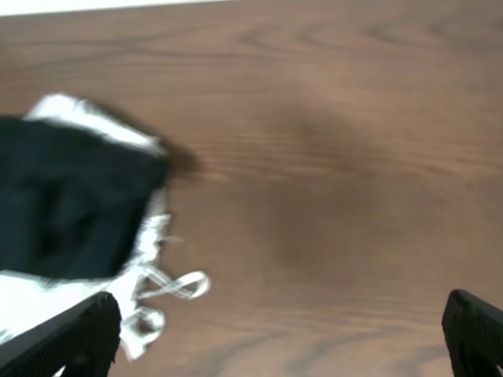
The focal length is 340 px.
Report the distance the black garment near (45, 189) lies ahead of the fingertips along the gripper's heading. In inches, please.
7.7
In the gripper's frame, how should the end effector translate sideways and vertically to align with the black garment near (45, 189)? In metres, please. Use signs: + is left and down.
0.203, 0.059
